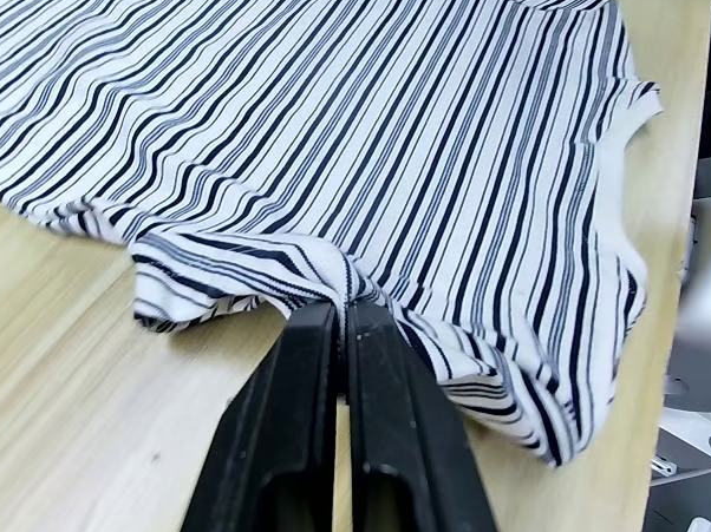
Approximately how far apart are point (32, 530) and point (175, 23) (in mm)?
290

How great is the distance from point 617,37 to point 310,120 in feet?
0.81

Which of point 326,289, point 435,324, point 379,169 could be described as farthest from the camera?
point 379,169

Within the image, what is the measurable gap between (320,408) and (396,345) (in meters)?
0.02

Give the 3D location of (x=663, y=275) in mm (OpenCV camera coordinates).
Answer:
(170, 6, 199)

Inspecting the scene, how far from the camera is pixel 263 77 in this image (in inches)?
9.23

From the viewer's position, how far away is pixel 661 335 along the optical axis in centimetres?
18.3

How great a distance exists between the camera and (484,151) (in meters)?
0.22

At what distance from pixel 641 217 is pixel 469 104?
125 millimetres

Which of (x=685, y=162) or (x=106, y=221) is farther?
(x=685, y=162)

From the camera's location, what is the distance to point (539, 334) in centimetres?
15.9

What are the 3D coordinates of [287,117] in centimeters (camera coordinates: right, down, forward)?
(-4.1, -8.8, 22.0)

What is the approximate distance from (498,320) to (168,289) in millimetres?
142

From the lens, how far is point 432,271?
176 mm

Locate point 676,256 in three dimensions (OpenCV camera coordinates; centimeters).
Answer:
(18.3, -0.5, 20.6)

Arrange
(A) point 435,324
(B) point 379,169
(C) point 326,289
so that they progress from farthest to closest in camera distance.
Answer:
(B) point 379,169, (A) point 435,324, (C) point 326,289

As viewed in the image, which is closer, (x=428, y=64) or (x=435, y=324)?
(x=435, y=324)

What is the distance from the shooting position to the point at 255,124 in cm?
21.5

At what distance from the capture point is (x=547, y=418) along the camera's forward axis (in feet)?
0.44

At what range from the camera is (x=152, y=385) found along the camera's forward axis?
145 millimetres

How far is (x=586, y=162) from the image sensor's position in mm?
220

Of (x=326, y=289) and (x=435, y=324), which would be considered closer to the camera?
(x=326, y=289)

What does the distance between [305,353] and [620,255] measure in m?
0.19
